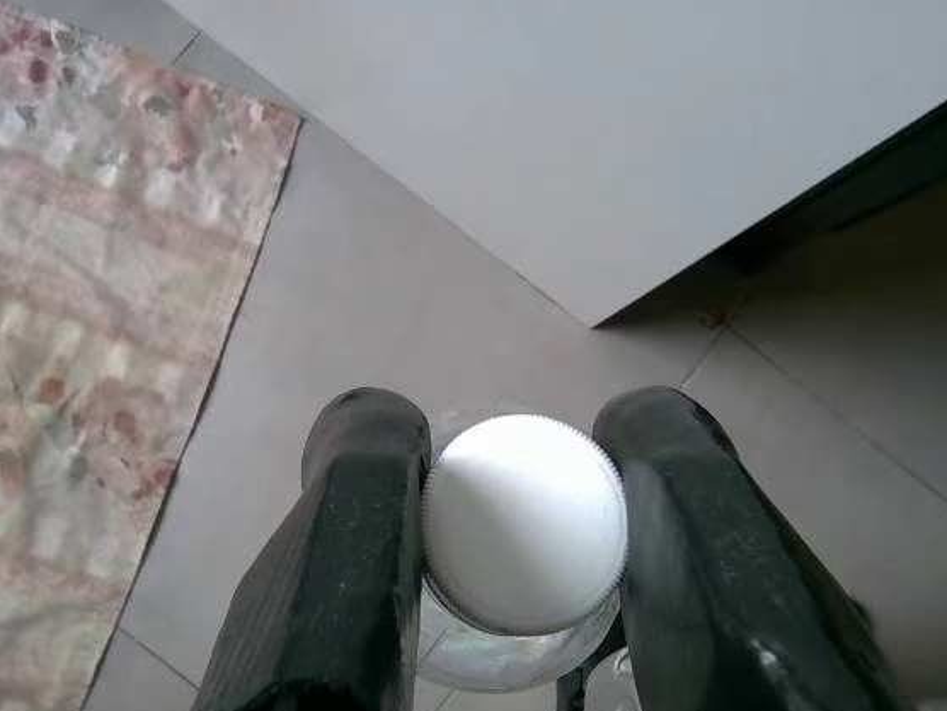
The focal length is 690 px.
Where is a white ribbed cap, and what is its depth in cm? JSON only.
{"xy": [523, 497], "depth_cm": 8.2}
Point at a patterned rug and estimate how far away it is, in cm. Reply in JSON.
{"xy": [99, 183], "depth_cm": 66.2}
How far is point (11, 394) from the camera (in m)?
0.647
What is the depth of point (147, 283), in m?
0.663
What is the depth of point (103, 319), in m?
0.658
